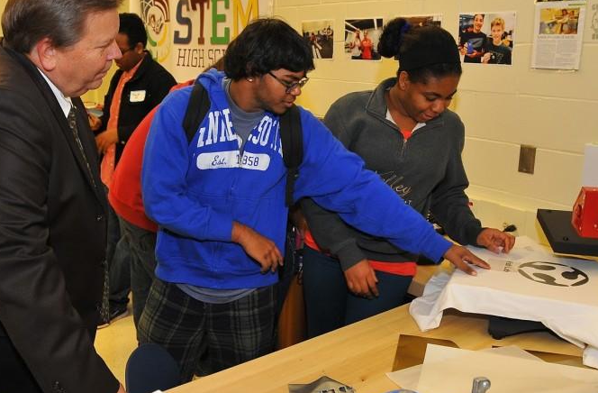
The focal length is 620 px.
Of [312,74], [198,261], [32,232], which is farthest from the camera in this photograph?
[312,74]

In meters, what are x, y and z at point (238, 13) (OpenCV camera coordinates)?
(-0.37, -1.12, 3.74)

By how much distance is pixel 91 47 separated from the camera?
112 centimetres

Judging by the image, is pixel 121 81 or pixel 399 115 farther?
pixel 121 81

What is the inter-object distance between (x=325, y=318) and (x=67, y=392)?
101 centimetres

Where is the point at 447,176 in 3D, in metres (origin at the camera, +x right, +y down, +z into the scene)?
(0.46, -0.06, 1.92)

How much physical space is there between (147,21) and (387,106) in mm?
3320

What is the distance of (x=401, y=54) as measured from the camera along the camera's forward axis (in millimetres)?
1802

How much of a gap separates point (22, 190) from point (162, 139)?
0.55 meters

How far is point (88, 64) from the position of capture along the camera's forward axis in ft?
3.73

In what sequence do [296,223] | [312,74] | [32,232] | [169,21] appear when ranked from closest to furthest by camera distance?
[32,232]
[296,223]
[312,74]
[169,21]

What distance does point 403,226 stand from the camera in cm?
167

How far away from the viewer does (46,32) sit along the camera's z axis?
109 cm

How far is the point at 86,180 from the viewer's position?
1164 mm

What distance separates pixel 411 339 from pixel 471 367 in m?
0.21

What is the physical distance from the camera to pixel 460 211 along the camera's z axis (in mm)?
1885

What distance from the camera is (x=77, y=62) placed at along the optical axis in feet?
3.70

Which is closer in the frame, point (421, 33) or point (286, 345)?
point (421, 33)

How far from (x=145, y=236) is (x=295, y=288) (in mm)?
593

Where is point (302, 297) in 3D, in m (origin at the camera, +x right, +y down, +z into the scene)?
(0.01, 0.38, 2.34)

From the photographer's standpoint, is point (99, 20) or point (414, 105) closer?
point (99, 20)

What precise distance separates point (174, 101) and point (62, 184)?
0.51 m

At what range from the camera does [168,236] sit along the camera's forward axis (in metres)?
1.67
